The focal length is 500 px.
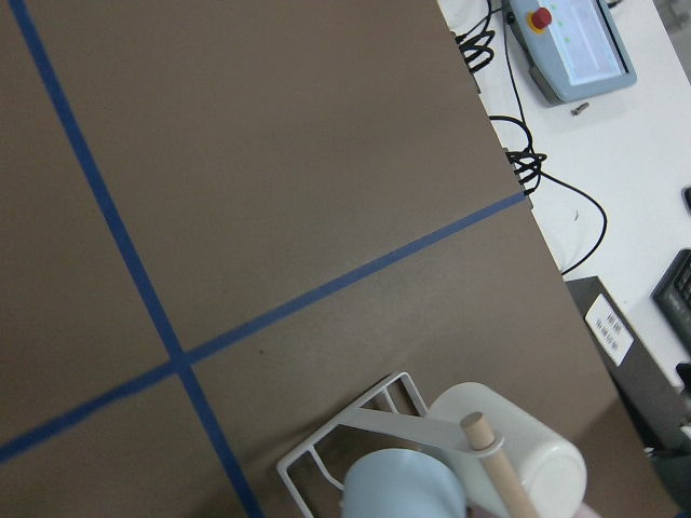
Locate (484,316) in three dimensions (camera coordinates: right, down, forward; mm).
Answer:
(136, 59, 494)

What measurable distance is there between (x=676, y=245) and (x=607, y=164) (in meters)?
0.196

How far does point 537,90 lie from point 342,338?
55.5 centimetres

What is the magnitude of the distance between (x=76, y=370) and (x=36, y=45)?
232 millimetres

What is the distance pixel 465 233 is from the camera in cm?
50.5

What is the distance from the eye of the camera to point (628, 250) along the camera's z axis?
0.789m

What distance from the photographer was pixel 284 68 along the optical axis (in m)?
0.446

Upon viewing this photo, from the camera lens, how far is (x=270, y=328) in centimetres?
39.3

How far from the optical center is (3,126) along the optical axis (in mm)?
337

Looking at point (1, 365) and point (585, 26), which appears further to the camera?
point (585, 26)

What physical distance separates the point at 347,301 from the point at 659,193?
70.4cm

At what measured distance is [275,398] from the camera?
384mm

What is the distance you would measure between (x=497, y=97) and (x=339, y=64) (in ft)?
1.075

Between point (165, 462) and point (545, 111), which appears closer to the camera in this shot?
point (165, 462)

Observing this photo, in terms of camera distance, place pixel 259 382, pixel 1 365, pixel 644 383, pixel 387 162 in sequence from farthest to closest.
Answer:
pixel 644 383 → pixel 387 162 → pixel 259 382 → pixel 1 365

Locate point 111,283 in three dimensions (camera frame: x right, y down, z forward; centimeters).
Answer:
(-16.4, 1.8, 34.8)

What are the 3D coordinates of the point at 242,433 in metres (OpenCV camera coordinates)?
(-0.077, 0.130, 0.368)

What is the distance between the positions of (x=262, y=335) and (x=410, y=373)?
140 mm

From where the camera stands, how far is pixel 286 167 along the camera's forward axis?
0.428 meters

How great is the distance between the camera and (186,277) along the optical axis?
0.372 metres

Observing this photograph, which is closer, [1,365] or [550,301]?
[1,365]

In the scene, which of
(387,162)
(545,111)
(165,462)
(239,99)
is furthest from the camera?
(545,111)

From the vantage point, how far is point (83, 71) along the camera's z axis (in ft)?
1.206
